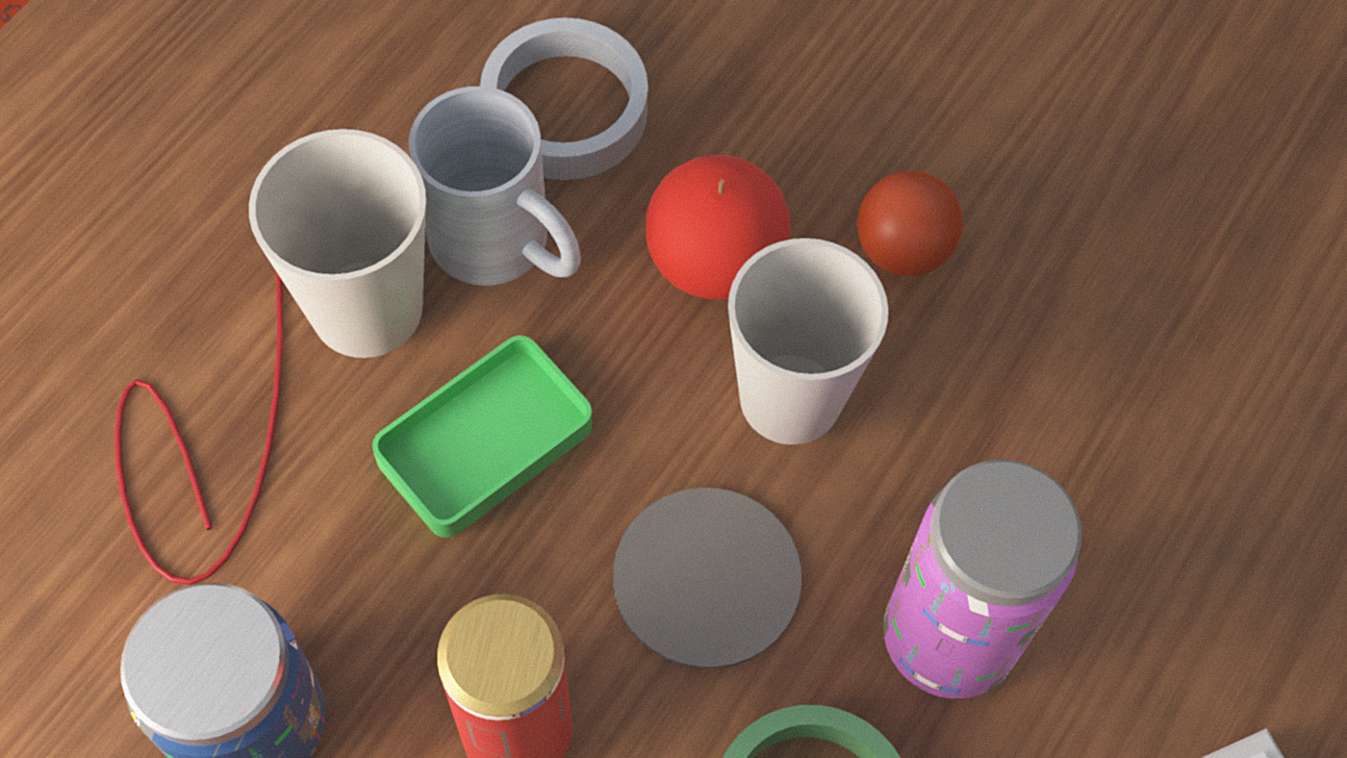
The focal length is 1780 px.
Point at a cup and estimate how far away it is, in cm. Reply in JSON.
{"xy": [343, 230], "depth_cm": 94.8}
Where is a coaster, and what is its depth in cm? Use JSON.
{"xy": [706, 578], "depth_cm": 89.9}
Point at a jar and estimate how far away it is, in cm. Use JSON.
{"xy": [981, 577], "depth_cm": 74.6}
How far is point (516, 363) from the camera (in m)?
0.95
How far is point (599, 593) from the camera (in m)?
0.90
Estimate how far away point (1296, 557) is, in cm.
91.6
